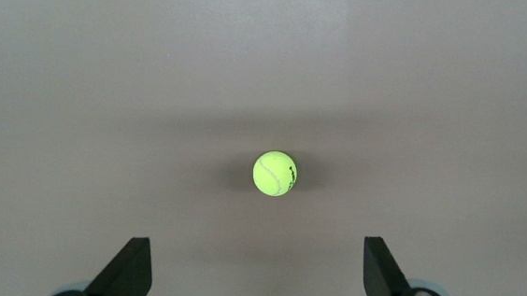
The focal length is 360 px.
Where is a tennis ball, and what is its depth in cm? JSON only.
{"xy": [275, 171], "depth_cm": 51.2}
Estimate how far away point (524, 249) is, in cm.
60.0
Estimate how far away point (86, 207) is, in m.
0.583
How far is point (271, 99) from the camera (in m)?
0.552
